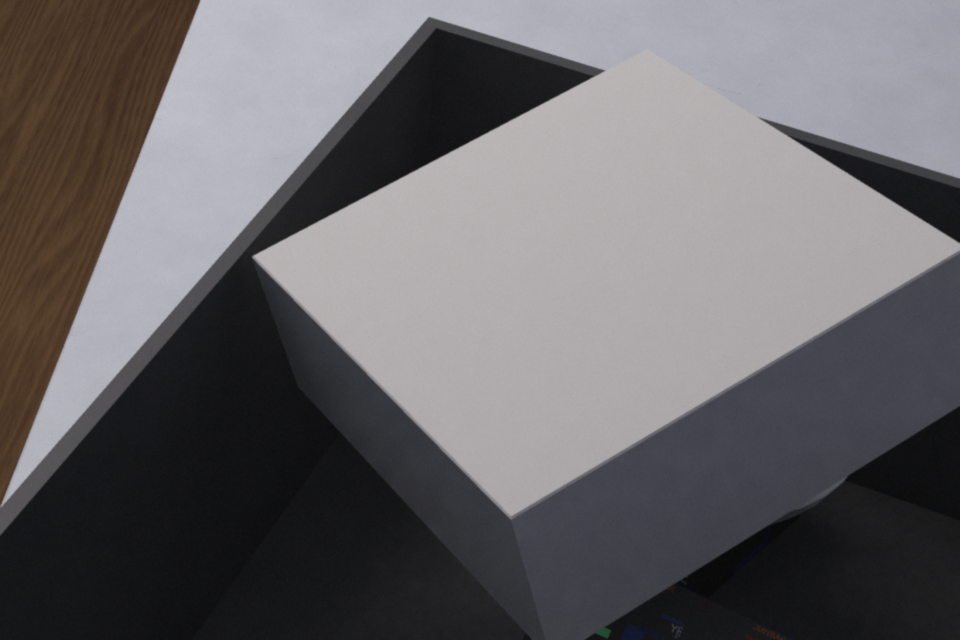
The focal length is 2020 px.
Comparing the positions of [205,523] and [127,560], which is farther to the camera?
[205,523]

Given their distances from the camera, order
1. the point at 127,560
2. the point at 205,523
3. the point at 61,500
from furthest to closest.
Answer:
the point at 205,523 → the point at 127,560 → the point at 61,500

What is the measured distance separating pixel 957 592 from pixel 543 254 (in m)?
0.362

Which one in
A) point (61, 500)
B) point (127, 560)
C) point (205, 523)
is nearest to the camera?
point (61, 500)

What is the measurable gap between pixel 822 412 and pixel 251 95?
676mm

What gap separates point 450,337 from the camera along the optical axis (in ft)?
2.793

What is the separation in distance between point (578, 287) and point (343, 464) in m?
0.315

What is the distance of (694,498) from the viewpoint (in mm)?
809

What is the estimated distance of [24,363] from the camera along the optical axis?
2404 mm

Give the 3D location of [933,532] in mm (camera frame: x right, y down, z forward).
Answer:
(254, 119, 1130)

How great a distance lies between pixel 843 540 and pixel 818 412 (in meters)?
0.314

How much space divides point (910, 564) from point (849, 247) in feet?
1.071

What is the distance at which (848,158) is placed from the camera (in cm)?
102.5

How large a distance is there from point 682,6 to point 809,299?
29.39 inches

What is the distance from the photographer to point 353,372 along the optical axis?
2.839 feet

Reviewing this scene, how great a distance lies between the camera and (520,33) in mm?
1486

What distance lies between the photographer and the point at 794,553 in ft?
3.641

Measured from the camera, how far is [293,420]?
107.0 centimetres

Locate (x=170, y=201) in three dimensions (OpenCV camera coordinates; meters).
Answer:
(-0.200, -0.077, 1.305)

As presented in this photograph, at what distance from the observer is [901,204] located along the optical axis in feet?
3.376

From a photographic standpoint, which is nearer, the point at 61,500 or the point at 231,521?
the point at 61,500

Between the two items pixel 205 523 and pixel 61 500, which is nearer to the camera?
pixel 61 500

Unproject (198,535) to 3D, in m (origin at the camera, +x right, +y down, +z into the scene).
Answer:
(-0.138, 0.106, 0.992)
